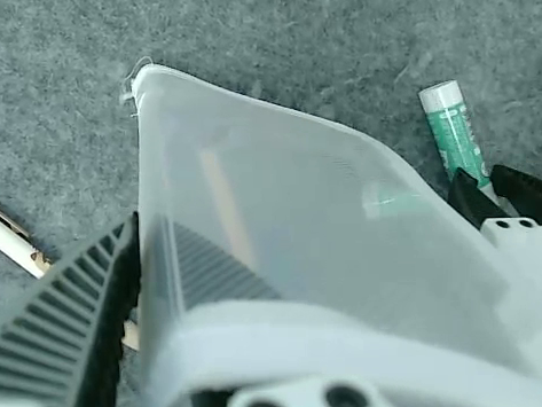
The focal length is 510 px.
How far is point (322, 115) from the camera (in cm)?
25.5
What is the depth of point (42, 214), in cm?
24.9
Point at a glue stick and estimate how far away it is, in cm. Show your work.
Pixel: (441, 100)
Edge pixels: (439, 149), (473, 137)
Apparent size = √((473 − 439)² + (149 − 137)²) = 36 px
Real size ≈ 1.7 cm
Depth = focal length × real size ÷ apparent size = 510 × 1.7 ÷ 36 = 24.1 cm
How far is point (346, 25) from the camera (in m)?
0.254
